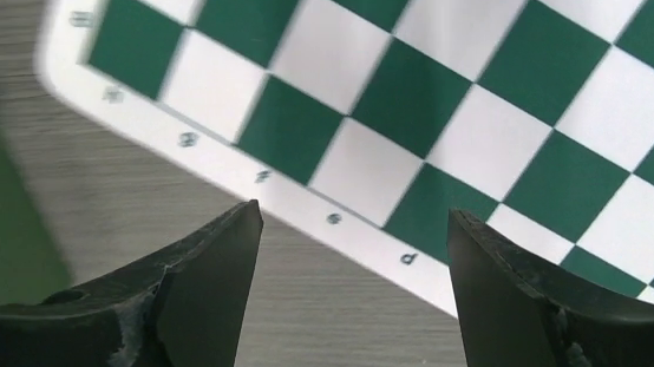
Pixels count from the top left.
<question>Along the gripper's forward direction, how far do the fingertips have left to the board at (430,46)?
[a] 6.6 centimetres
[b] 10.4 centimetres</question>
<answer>a</answer>
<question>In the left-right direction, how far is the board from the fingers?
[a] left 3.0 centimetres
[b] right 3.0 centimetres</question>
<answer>b</answer>
